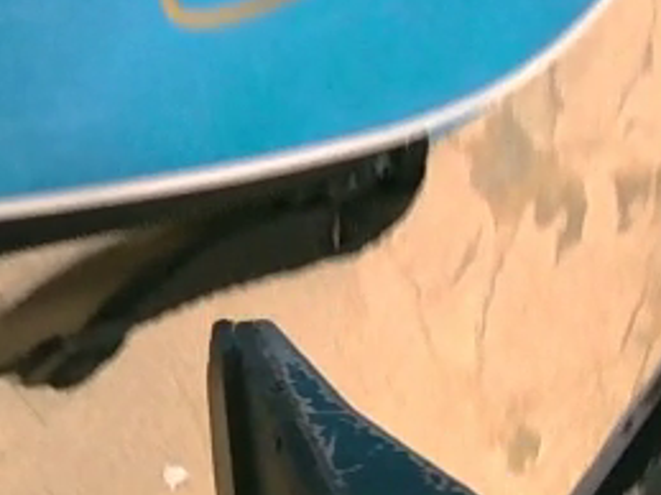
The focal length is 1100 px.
Depth reading at the strap @ x=128, y=304 (millimetres)? A rough figure will do.

The strap @ x=128, y=304 lies at roughly 214 millimeters from the camera.

Depth reading at the point at x=353, y=294 (millimetres)? A rough figure will do.

The point at x=353, y=294 lies at roughly 266 millimeters from the camera.

Depth reading at the point at x=164, y=271 (millimetres)? A rough figure will do.

The point at x=164, y=271 lies at roughly 218 millimeters from the camera.

Depth reading at the point at x=123, y=82 (millimetres)? A rough figure will do.

The point at x=123, y=82 lies at roughly 186 millimeters from the camera.

Depth reading at the point at x=404, y=297 (millimetres)? A rough figure will do.

The point at x=404, y=297 lies at roughly 277 millimeters from the camera.

